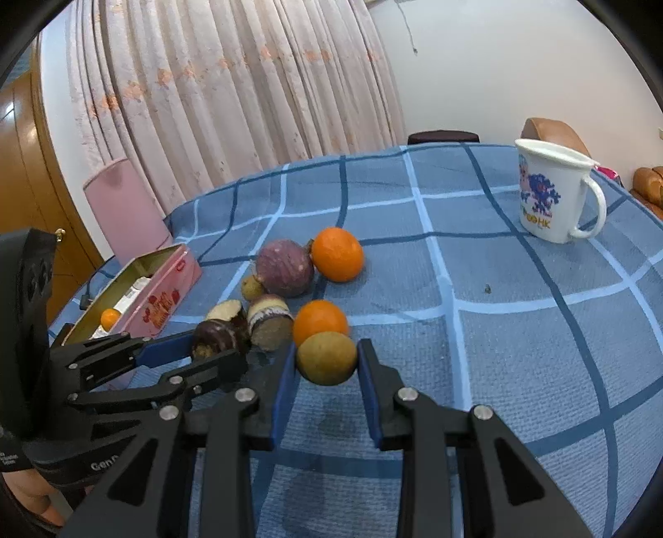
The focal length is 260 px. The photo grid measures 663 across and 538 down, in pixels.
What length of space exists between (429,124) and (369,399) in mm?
2624

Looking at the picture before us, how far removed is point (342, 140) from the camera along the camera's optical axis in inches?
63.50

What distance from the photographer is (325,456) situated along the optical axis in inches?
4.40

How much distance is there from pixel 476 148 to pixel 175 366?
480 mm

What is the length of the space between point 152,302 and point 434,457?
0.917ft

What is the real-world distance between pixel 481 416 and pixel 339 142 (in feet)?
6.077

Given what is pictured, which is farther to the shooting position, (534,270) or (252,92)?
(252,92)

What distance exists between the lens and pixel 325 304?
0.532 feet

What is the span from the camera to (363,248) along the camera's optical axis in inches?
9.95

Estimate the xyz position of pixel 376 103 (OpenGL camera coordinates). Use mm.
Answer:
(450, 1536, -1734)

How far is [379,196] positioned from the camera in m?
0.339

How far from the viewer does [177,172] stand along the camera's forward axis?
946 mm

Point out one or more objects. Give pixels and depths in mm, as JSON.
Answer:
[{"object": "yellow-brown longan", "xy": [327, 358], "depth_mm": 106}]

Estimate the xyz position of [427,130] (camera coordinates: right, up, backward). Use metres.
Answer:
(1.009, 1.480, -1.985)

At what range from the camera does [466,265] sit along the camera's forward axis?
0.628ft

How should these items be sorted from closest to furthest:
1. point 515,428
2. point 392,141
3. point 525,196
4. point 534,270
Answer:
1. point 515,428
2. point 534,270
3. point 525,196
4. point 392,141

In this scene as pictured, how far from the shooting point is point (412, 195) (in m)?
0.321

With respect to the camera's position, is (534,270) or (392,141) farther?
(392,141)
